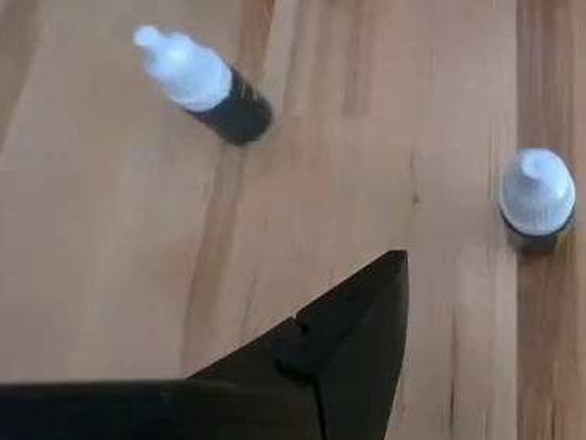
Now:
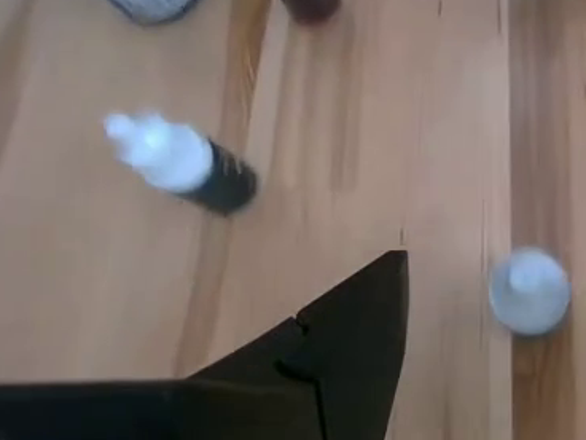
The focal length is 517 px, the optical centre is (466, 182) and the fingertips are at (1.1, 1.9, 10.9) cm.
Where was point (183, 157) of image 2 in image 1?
[205, 74]
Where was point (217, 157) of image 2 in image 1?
[236, 80]
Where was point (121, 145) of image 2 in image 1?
[147, 55]
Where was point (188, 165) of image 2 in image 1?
[209, 83]
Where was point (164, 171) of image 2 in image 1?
[186, 86]
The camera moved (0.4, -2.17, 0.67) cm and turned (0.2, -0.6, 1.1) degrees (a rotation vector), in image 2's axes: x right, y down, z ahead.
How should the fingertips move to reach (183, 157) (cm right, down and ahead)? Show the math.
In image 1: (205, 74)
Lens distortion: small
Without the rotation = (205, 74) rotated by (-0.2, 0.6, -1.1) degrees = (210, 81)
Parallax in y = 81 - 157 = -76 px
Pixels from centre = 81 - 182 = -101 px
Depth = (focal length * move down - pixels from centre * move ahead) / parallax = (517 * (-2.17) - (-101) * 0.67) / (-76) = (-1121.89 - (-67.67)) / (-76) = -1054.22 / (-76) = 13.9 cm
Right of the camera = (x - centre x) * depth / focal length = (183 - 466) * 13.9 / 517 = -7.6 cm
Down from the camera = (y - centre y) * depth / focal length = (157 - 182) * 13.9 / 517 = -0.7 cm
Offset = (right, down, depth) - fingertips = (-7.6, -0.7, 13.9) - (1.1, 1.9, 10.9) = (-8.7, -2.6, 3.0) cm
Would the fingertips close on that exact spot? no
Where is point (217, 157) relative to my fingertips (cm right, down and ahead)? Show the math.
In image 1: (236, 80)
Lens distortion: small
Without the rotation = (236, 80) rotated by (-0.2, 0.6, -1.1) degrees = (241, 87)
Parallax in y = 87 - 157 = -70 px
Pixels from centre = 87 - 182 = -95 px
Depth = (focal length * move down - pixels from centre * move ahead) / parallax = (517 * (-2.17) - (-95) * 0.67) / (-70) = (-1121.89 - (-63.65)) / (-70) = -1058.24 / (-70) = 15.1 cm
Right of the camera = (x - centre x) * depth / focal length = (217 - 466) * 15.1 / 517 = -7.3 cm
Down from the camera = (y - centre y) * depth / focal length = (157 - 182) * 15.1 / 517 = -0.7 cm
Offset = (right, down, depth) - fingertips = (-7.3, -0.7, 15.1) - (1.1, 1.9, 10.9) = (-8.4, -2.6, 4.2) cm
Would the fingertips close on that exact spot? no
